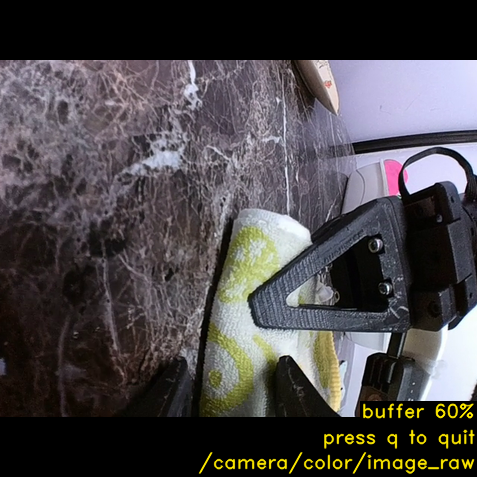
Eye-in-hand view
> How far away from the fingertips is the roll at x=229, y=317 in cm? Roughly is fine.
2
